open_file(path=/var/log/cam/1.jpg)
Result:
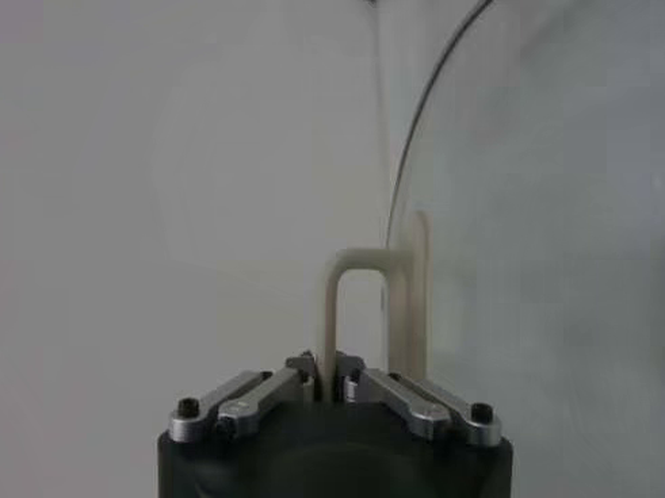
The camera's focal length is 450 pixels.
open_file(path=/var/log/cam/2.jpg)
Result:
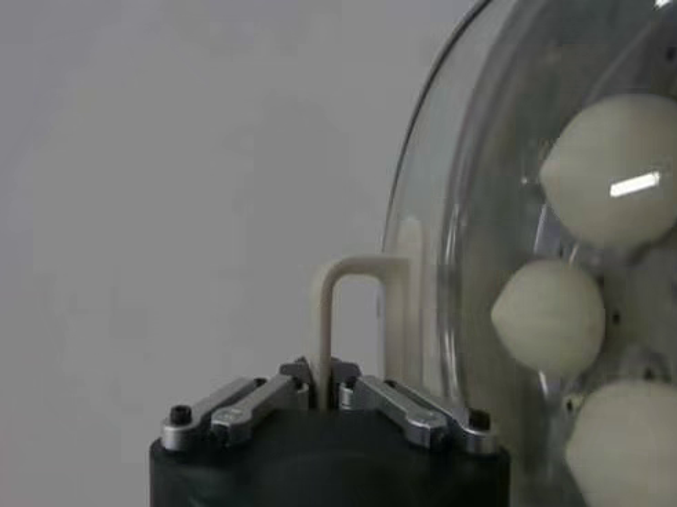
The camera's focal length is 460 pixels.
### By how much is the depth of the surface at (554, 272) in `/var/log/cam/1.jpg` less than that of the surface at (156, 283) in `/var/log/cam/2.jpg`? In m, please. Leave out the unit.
0.245

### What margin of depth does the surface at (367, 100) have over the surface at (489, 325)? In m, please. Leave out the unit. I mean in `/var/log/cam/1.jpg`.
0.208

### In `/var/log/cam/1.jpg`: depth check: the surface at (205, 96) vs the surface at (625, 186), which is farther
surface at (205, 96)

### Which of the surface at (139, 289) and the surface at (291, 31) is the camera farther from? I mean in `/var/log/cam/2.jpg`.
surface at (291, 31)

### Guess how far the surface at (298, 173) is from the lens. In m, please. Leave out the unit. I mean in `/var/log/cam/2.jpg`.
0.555

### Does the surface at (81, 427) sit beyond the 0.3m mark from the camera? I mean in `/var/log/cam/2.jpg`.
yes

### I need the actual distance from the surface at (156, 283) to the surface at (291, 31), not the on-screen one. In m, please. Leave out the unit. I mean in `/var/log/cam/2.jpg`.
0.366

